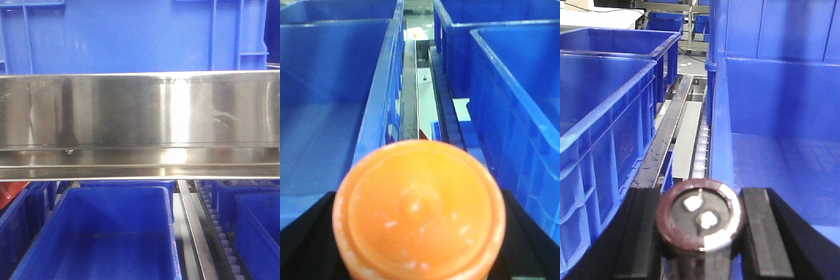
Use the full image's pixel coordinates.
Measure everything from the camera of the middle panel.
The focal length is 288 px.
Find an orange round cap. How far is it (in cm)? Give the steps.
Pixel: (420, 207)
Endpoints: (333, 209), (504, 209)
Size in pixels = 504 - 333 = 171 px
Actual size ≈ 4.9 cm
Distance = focal length · actual size / size in pixels = 288 · 4.9 / 171 = 8.3 cm
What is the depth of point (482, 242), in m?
0.075
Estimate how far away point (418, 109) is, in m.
0.599
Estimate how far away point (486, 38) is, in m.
0.540
